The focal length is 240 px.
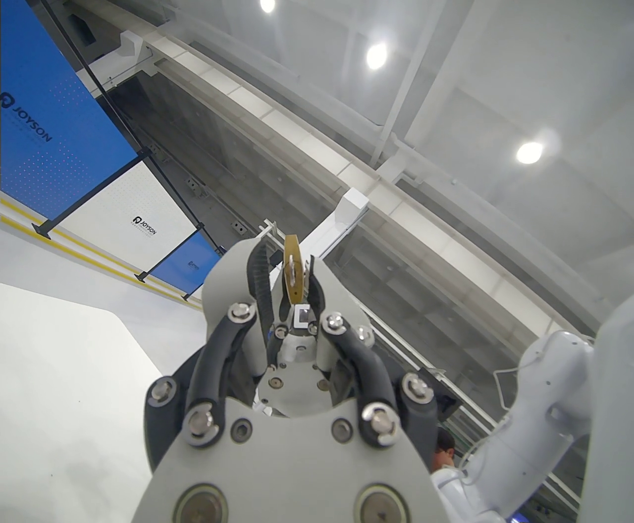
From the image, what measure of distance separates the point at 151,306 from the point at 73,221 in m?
1.17

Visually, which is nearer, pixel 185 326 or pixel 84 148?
pixel 84 148

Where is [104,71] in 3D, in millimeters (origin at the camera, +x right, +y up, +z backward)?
(-6954, 6856, -7640)

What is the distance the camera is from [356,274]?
9.43 meters

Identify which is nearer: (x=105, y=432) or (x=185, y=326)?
(x=105, y=432)

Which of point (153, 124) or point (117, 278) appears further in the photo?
point (153, 124)

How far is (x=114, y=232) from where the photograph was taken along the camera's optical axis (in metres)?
2.40

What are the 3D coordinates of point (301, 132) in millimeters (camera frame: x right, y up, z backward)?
(40, 3981, -7086)

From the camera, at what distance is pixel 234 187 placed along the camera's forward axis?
9.68m

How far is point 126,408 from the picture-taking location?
0.38 m

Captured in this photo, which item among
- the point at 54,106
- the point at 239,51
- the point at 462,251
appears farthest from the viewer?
the point at 239,51

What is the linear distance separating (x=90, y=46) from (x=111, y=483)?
14542 mm

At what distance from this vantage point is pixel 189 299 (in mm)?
4276

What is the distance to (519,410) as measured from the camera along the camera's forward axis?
341mm

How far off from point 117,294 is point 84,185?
1017mm

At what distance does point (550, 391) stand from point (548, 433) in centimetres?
5.7

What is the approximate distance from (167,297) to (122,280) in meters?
1.04

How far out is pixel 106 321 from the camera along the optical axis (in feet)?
1.76

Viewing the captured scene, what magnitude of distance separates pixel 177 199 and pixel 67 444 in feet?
9.59

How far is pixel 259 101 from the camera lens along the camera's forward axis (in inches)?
290.30

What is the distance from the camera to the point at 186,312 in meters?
3.81

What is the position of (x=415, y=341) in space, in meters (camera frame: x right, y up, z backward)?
(4.394, -2.946, -8.947)

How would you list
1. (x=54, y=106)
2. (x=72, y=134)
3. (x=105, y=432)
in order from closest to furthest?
(x=105, y=432) < (x=54, y=106) < (x=72, y=134)
